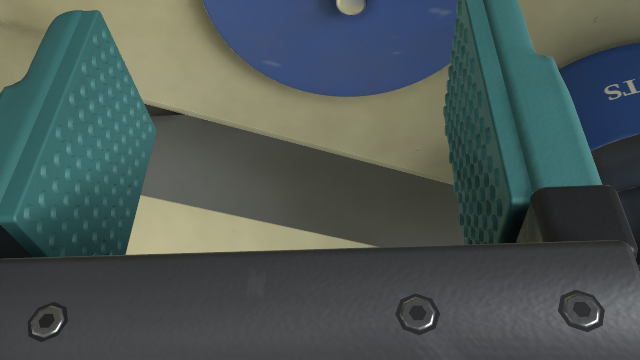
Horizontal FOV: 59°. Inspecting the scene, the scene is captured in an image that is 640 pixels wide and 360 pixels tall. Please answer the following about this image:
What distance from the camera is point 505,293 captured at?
6.4 cm

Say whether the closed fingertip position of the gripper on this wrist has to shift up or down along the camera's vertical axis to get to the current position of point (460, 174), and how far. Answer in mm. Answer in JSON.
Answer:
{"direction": "down", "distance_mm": 24}

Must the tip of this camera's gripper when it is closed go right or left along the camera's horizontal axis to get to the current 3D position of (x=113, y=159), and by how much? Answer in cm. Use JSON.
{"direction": "left", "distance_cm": 3.6}

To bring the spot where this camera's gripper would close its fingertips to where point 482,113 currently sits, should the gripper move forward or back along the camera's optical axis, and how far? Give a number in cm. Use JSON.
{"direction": "back", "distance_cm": 3.3}

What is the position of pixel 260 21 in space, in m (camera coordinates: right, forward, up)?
(-0.041, 0.387, 0.109)

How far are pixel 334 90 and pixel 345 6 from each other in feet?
0.30

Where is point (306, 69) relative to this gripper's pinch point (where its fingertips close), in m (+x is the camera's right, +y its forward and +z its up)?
(-0.003, 0.293, 0.057)

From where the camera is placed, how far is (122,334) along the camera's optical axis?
6.5cm

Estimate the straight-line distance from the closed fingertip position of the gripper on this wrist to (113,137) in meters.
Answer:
0.04

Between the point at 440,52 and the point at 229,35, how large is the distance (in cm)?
15.1

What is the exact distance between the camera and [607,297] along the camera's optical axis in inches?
2.46

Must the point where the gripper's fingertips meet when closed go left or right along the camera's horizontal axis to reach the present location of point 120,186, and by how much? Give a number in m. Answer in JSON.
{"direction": "left", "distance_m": 0.036}

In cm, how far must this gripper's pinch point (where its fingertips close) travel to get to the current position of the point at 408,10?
27.2

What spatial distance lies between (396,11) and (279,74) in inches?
3.96

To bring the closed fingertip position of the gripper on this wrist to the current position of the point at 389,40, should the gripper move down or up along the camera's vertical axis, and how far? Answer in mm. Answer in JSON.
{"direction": "up", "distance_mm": 73}

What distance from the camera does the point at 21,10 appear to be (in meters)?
0.40

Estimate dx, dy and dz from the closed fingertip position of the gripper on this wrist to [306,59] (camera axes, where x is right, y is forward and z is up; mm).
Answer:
(-3, 285, 63)

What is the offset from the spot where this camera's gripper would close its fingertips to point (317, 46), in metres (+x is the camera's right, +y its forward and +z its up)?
(0.005, 0.274, 0.070)

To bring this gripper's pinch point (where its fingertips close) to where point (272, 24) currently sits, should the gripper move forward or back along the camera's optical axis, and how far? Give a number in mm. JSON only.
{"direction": "forward", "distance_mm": 260}

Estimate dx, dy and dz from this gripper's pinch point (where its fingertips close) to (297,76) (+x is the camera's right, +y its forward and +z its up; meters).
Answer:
(-0.010, 0.299, 0.053)
